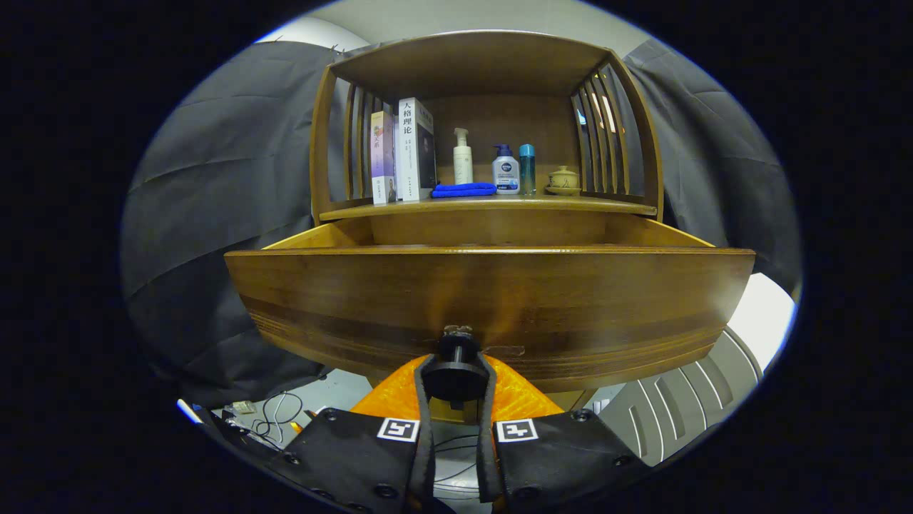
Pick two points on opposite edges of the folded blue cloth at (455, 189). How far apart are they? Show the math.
Real size ≈ 13.3 cm
Edges: (431, 191), (496, 188)
Size in pixels = √((496 − 431)² + (191 − 188)²) = 65 px
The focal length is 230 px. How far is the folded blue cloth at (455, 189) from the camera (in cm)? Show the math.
Distance from the camera = focal length × real size / size in pixels = 230 × 13.3 / 65 = 47.1 cm
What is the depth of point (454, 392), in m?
0.106
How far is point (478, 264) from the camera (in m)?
0.118
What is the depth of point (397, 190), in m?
0.468
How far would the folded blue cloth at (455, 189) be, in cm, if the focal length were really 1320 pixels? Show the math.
Distance from the camera = focal length × real size / size in pixels = 1320 × 13.3 / 65 = 270.1 cm
